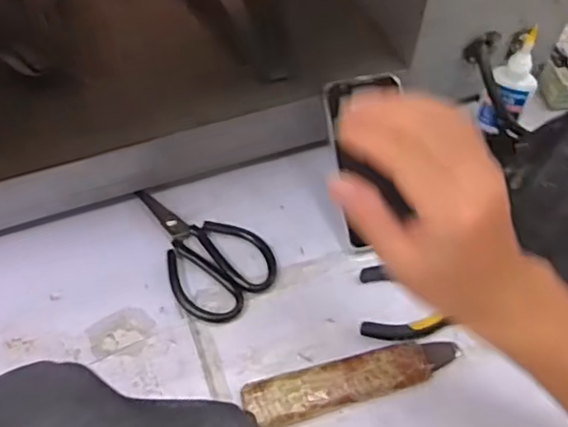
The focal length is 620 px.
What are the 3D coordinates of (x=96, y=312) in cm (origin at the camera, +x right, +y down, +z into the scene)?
(-17.7, 9.3, 57.9)

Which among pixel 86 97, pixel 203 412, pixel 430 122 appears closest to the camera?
pixel 430 122

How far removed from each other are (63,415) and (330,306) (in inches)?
9.91

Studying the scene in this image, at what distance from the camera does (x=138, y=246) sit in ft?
2.020

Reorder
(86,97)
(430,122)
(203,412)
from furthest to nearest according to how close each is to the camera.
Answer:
(86,97) → (203,412) → (430,122)

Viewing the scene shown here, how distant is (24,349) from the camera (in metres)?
0.553

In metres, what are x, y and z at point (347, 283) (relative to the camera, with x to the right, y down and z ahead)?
(0.059, 0.066, 0.591)

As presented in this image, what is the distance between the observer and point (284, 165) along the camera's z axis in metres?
0.665

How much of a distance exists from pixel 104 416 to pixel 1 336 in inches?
5.16

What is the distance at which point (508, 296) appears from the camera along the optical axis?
37.0 centimetres

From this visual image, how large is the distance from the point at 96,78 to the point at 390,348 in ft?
1.232

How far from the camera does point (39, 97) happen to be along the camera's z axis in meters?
0.594

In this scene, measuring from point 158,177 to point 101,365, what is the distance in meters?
0.186

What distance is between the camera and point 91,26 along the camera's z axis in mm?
635

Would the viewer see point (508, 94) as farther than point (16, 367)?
Yes

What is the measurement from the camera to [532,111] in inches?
28.61

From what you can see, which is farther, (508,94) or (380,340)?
(508,94)

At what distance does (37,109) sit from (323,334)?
345 millimetres

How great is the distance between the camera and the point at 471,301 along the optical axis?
14.90 inches

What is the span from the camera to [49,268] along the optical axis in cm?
59.7

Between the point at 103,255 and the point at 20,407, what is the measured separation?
0.523ft

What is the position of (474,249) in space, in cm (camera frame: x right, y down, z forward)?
(10.3, 1.9, 34.3)
